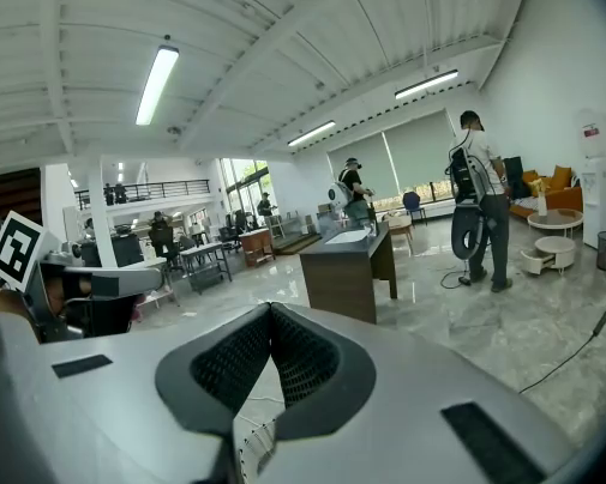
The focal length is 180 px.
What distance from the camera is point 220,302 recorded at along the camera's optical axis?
2.430m

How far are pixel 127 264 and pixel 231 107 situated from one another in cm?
311.2

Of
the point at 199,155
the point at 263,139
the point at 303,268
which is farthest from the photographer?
the point at 263,139

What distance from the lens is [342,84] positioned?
2.378m

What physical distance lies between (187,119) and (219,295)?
2.932 metres

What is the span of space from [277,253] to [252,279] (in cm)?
147.7

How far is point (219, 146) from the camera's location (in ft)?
11.111

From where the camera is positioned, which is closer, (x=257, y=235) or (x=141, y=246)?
(x=141, y=246)

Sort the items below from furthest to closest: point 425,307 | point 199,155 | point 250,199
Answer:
point 250,199 > point 199,155 > point 425,307

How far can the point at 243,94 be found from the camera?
2.020 m

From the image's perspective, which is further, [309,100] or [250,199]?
[250,199]

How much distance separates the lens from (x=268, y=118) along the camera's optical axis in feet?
9.592

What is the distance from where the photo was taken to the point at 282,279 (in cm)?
295.5

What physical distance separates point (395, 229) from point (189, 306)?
3.290 metres

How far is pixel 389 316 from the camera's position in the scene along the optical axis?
4.872 feet

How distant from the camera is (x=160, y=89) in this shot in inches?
41.35

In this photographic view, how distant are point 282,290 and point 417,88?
3.873 metres

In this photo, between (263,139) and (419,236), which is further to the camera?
(263,139)

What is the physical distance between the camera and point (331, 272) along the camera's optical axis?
1.148 meters

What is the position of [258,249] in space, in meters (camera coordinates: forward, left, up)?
(3.963, 0.980, -0.185)

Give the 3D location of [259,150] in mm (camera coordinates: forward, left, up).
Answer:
(4005, 1022, 2253)

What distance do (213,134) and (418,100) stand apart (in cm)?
471.2

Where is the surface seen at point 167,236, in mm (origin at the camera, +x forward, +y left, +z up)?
(3071, 2731, 45)
